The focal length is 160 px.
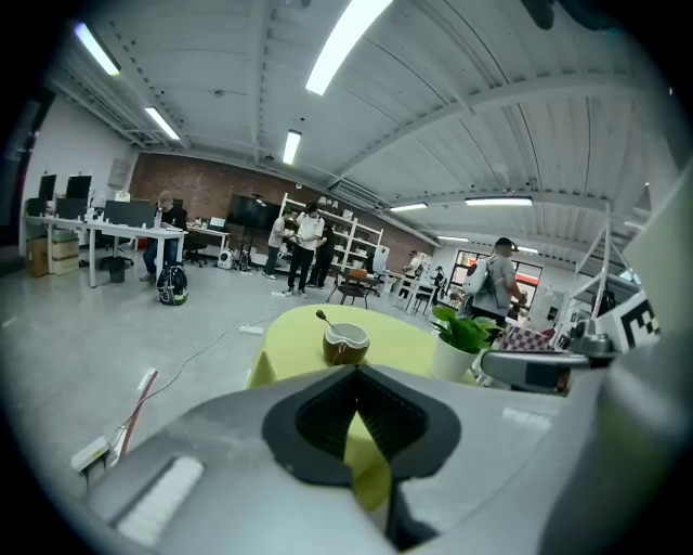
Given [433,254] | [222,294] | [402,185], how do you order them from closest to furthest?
[222,294] → [402,185] → [433,254]

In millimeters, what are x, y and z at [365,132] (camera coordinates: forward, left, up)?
(2035, -241, 2313)

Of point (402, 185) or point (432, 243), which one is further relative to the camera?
point (432, 243)

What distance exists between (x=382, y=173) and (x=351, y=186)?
1.022 metres

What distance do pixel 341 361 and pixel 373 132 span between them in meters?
3.003

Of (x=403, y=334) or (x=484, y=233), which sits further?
(x=484, y=233)

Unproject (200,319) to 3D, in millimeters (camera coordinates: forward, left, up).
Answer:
(1272, 1482, -384)

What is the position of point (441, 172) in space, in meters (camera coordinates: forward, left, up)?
(2.433, -1.659, 1.964)

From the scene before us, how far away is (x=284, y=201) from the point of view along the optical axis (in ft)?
11.586

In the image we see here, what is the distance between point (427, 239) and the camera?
17.494 ft

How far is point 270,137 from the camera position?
2441 mm

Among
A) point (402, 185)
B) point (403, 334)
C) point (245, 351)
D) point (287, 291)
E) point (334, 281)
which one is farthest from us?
point (334, 281)

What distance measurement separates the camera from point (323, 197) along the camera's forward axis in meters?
3.928

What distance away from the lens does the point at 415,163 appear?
2442 mm

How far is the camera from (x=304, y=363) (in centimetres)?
30.6

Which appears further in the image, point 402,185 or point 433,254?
point 433,254

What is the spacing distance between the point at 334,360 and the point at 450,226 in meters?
5.570

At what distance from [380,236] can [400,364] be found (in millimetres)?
4836

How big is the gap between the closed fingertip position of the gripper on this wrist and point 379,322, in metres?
0.554

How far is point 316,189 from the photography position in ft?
13.832

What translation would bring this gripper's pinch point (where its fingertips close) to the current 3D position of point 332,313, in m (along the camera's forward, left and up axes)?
(0.512, 0.074, -0.075)

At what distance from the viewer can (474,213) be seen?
3.279 metres

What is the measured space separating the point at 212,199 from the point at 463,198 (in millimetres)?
5872

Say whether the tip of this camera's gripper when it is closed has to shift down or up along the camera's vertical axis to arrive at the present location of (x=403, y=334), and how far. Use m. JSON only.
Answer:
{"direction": "down", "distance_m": 0.146}

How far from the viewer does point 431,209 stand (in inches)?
159.13

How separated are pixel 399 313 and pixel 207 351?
325.9cm

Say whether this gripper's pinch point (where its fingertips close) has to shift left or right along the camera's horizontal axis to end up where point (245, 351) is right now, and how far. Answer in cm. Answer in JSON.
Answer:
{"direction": "left", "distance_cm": 84.8}
